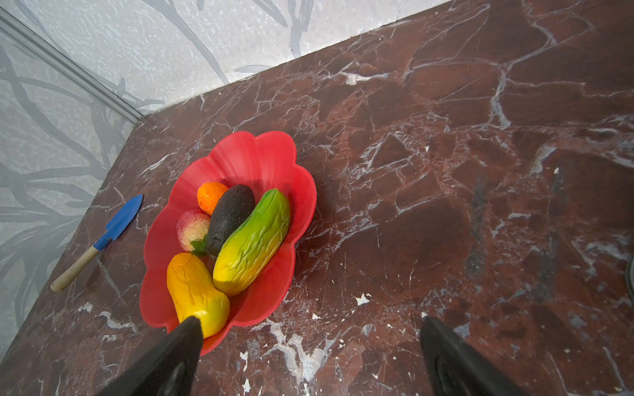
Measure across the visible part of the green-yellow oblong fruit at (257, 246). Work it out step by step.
True size ~ 5.0 cm
Endpoints: (235, 229), (271, 257)
Apparent size = sqrt((271 - 235)**2 + (257 - 229)**2) = 46 px
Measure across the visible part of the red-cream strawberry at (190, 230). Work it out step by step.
True size ~ 5.3 cm
Endpoints: (187, 251), (195, 209)
Apparent size = sqrt((195 - 187)**2 + (251 - 209)**2) = 43 px
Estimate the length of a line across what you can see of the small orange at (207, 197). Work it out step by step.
True size ~ 4.2 cm
Endpoints: (200, 208), (218, 182)
Apparent size = sqrt((218 - 200)**2 + (208 - 182)**2) = 32 px
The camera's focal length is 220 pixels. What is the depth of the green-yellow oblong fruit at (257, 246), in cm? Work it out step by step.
Distance = focal length * true size / apparent size = 220 * 5.0 / 46 = 23.9 cm
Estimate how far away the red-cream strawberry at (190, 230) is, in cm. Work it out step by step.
Distance = focal length * true size / apparent size = 220 * 5.3 / 43 = 27.1 cm
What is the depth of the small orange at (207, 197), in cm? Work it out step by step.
Distance = focal length * true size / apparent size = 220 * 4.2 / 32 = 28.9 cm
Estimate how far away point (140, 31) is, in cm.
48.5
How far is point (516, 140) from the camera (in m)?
0.212
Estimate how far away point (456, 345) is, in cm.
7.4
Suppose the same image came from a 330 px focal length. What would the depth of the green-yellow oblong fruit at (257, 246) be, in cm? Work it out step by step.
Distance = focal length * true size / apparent size = 330 * 5.0 / 46 = 35.9 cm
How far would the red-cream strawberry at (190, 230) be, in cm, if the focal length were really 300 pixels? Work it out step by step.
Distance = focal length * true size / apparent size = 300 * 5.3 / 43 = 37.0 cm
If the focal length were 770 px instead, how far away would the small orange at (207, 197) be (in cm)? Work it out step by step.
Distance = focal length * true size / apparent size = 770 * 4.2 / 32 = 101.1 cm
